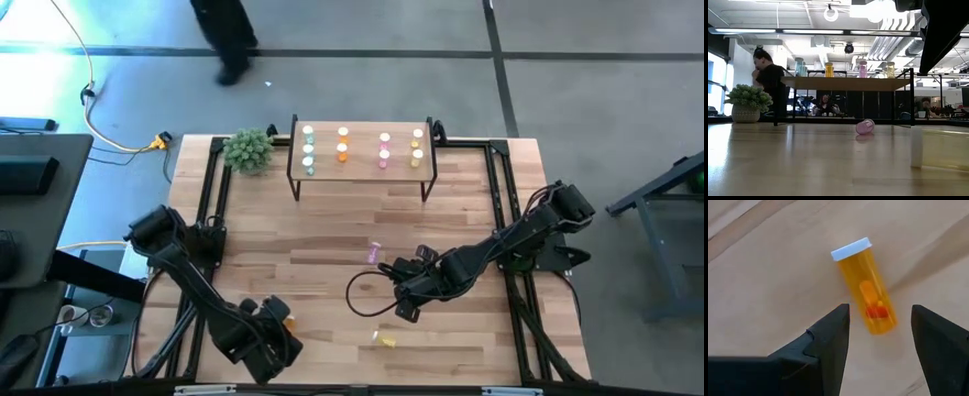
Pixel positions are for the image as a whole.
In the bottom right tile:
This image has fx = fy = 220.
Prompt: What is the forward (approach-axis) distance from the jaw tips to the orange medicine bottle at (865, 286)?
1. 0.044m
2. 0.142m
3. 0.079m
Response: 1.

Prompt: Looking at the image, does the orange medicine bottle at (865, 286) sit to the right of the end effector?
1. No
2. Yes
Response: 1.

